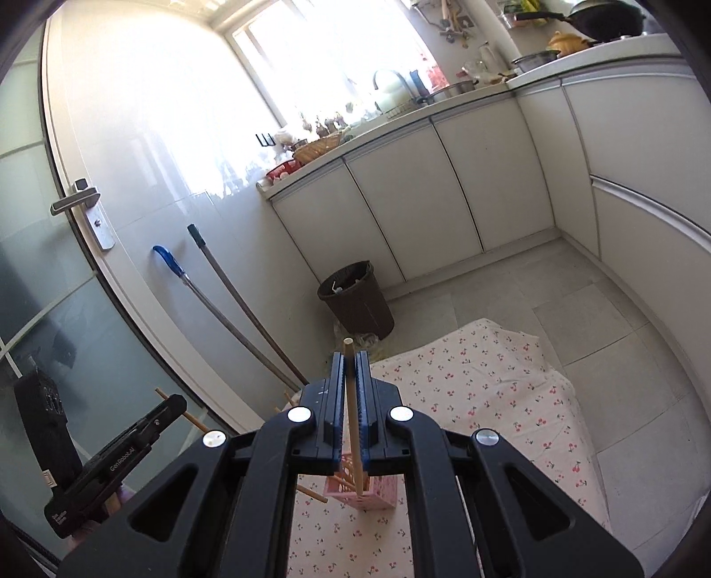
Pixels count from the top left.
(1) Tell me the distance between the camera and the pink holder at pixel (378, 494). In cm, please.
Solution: 30.2
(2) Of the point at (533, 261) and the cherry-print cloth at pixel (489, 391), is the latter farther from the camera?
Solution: No.
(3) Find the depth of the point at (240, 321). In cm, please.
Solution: 82.2
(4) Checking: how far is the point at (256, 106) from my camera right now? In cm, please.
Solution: 136.5
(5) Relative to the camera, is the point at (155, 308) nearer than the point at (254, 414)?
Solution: Yes.
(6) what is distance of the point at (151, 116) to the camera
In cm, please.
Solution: 62.7
